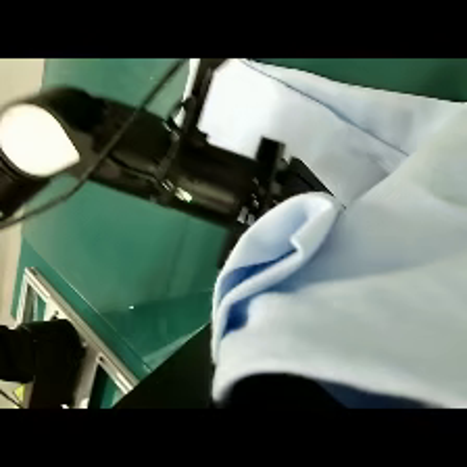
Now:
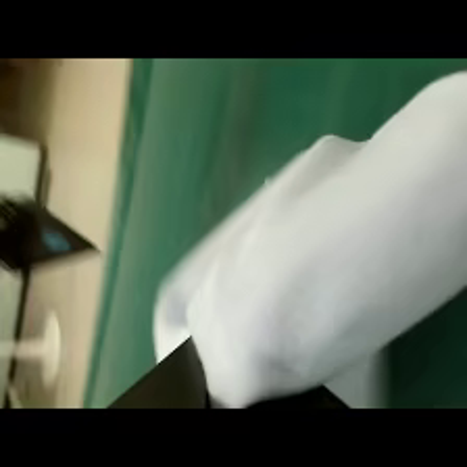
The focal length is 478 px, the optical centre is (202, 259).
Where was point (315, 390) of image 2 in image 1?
on the gripper
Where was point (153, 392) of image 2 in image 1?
on the gripper
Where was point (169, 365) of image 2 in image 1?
on the gripper
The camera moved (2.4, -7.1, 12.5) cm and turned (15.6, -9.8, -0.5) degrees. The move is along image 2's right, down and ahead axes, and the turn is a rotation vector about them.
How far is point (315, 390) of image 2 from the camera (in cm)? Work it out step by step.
Same point in image 1: it moves with the camera, so can't triangulate
Depth by eye ≈ 11.2 cm
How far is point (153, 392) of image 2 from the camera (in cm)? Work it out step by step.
Same point in image 1: it moves with the camera, so can't triangulate
Depth by eye ≈ 11.2 cm
